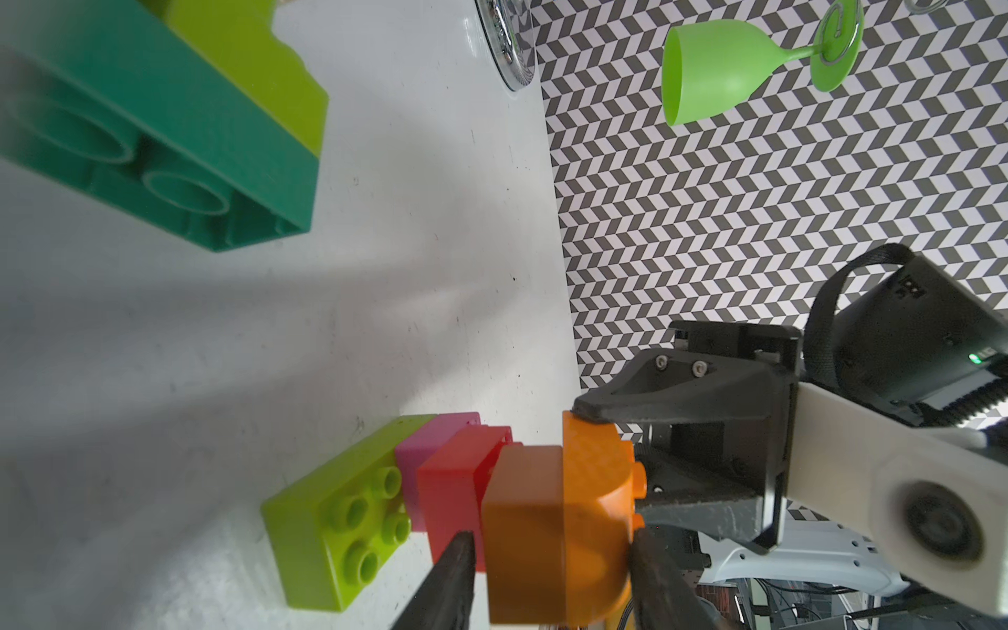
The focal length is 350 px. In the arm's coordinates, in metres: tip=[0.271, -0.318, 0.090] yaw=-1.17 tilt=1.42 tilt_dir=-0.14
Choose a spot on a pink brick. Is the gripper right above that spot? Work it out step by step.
Pink brick: at (421, 444)
Going straight down, the gripper lands at: (371, 541)
Gap right in the image: about 0.006 m
Gap up in the image: about 0.029 m
Image right, in the arm's axes = (cos(yaw), sin(yaw)) = (cos(-1.17), sin(-1.17)) = (0.390, -0.921)
Image up, in the arm's axes = (-sin(yaw), cos(yaw)) = (0.921, 0.390)
Move = gap right * image right + gap up * image up = 0.006 * (0.390, -0.921) + 0.029 * (0.921, 0.390) = (0.029, 0.006) m
Target = tip + move = (0.271, -0.318) + (0.029, 0.006) = (0.300, -0.312) m
Distance to move = sqrt(0.029^2 + 0.006^2) = 0.030 m
Lined up (within 0.02 m)? 0.030 >= 0.02, so no
